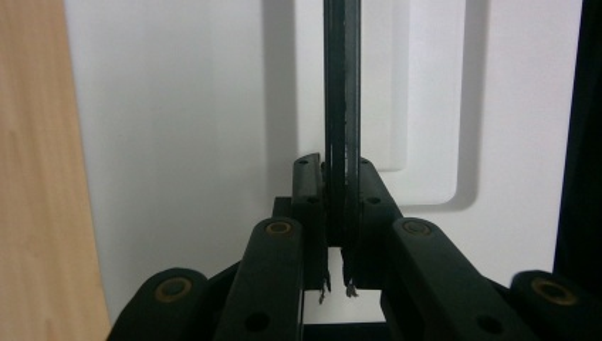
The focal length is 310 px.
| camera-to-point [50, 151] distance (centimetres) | 26.1 |
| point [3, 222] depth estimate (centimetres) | 27.3 |
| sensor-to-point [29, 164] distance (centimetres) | 26.3 |
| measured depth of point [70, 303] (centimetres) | 29.1 |
